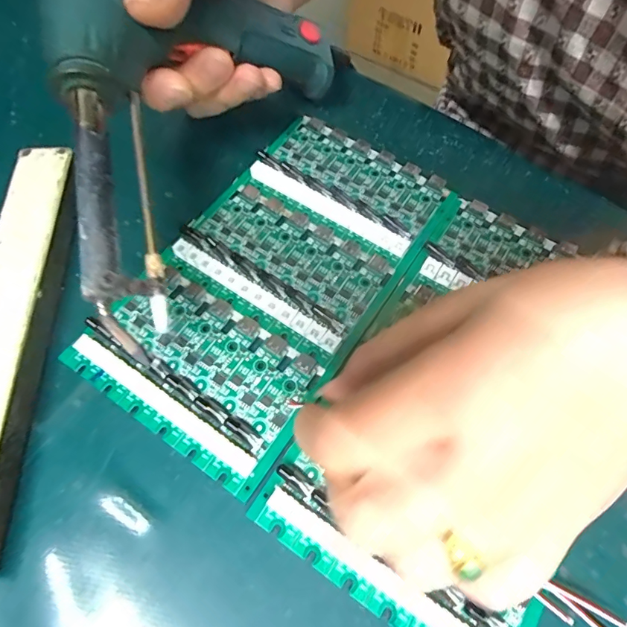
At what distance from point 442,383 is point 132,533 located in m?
0.133

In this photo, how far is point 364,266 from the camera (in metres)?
0.218

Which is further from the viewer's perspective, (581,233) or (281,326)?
(581,233)

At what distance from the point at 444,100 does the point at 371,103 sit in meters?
0.088

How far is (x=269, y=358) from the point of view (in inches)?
7.71

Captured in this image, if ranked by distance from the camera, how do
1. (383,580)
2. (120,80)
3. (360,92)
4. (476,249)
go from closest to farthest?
(383,580), (120,80), (476,249), (360,92)

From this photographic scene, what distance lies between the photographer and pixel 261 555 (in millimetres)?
164

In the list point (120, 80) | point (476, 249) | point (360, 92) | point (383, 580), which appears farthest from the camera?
point (360, 92)

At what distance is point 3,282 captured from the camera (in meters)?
0.195

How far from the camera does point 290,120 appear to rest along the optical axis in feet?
0.860

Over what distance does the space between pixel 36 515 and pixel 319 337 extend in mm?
134

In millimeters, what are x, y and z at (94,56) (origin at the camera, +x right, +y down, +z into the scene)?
(-84, -98, 166)

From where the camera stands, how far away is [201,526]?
169 mm

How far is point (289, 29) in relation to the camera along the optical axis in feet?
0.771

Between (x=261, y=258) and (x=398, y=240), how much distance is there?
0.071 metres

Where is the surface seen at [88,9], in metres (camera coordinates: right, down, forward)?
(-0.086, -0.116, 0.166)

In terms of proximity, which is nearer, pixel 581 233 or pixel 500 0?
pixel 500 0

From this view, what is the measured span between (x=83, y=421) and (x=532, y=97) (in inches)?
10.41

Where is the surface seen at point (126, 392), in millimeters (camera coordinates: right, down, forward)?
(-81, 34, 189)

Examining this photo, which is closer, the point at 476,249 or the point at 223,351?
the point at 223,351

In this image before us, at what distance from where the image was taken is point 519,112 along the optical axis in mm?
240

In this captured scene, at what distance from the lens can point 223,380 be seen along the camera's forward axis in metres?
0.191

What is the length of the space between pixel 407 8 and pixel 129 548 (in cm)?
140.1
